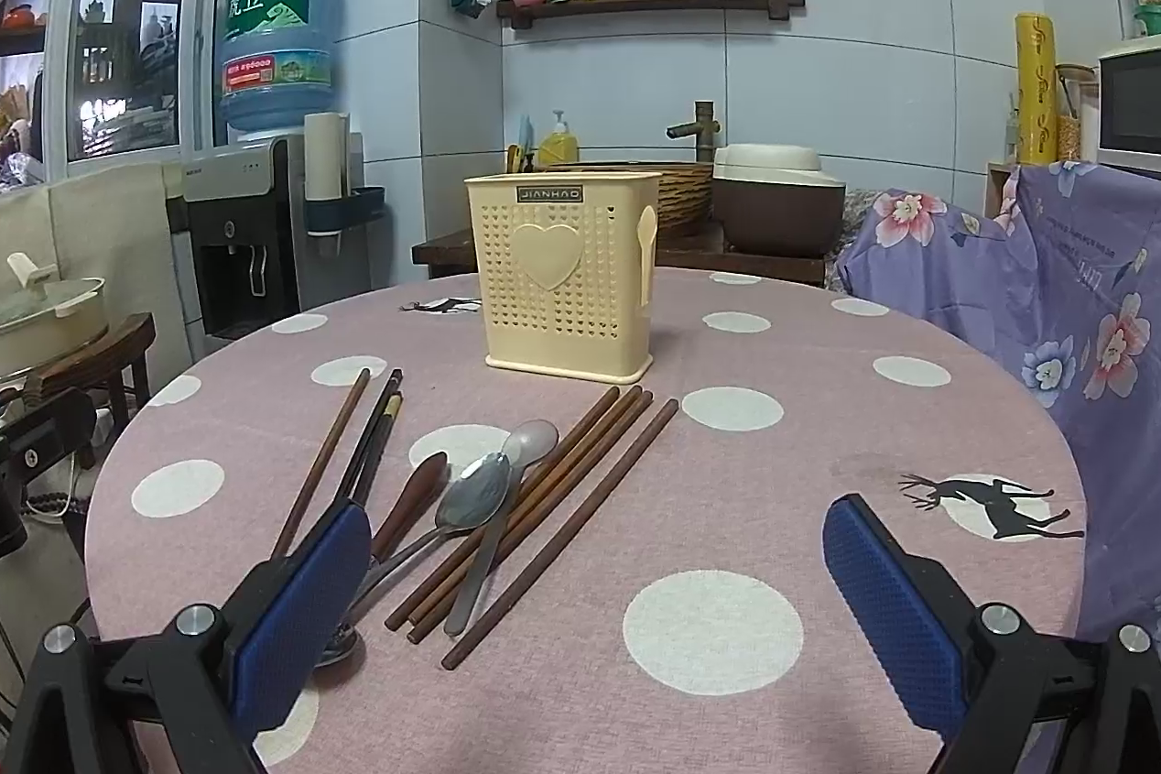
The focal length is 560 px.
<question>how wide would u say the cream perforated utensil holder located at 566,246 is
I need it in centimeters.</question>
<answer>Approximately 13.6 centimeters.</answer>
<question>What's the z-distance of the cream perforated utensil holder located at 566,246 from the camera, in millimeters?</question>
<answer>The cream perforated utensil holder located at 566,246 sits about 408 millimeters away.</answer>
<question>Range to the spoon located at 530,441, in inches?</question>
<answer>It's roughly 12.5 inches from the lens.</answer>
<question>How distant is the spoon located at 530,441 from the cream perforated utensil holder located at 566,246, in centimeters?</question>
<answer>Straight line: 15.6 centimeters.</answer>
